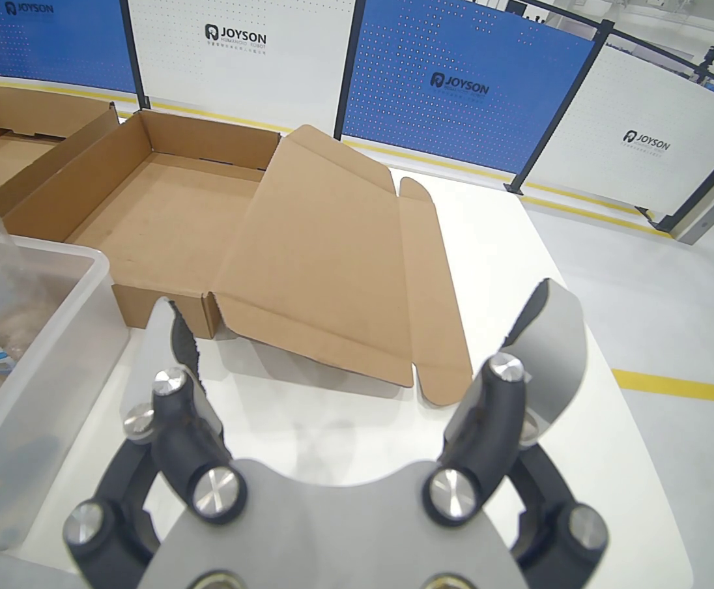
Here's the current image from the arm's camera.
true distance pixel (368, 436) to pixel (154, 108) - 294 centimetres
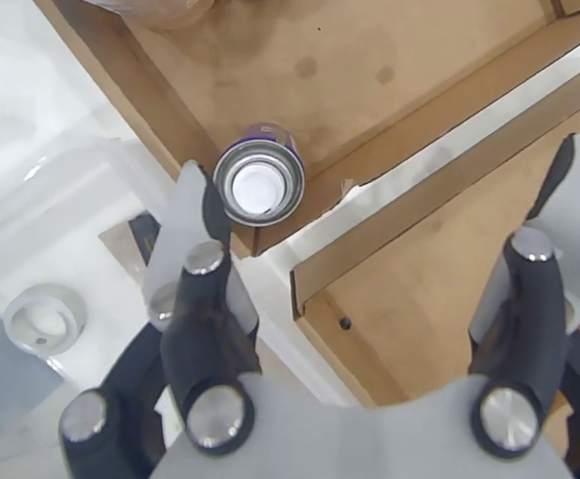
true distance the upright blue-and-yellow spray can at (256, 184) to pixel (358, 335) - 21 centimetres
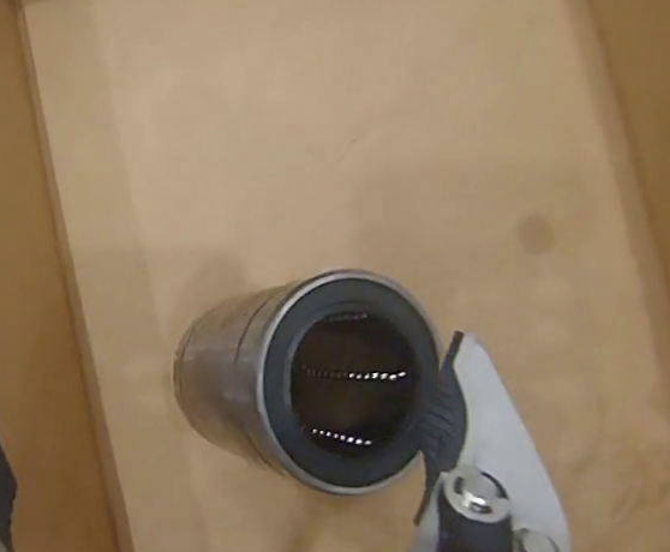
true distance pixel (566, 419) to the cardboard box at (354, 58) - 14 centimetres
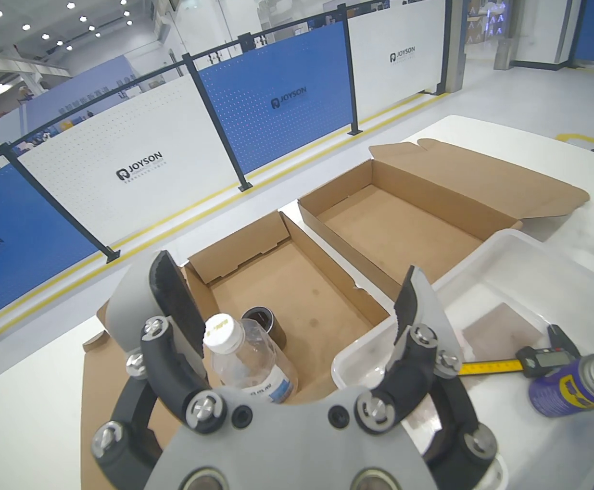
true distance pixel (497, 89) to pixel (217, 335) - 402 centimetres
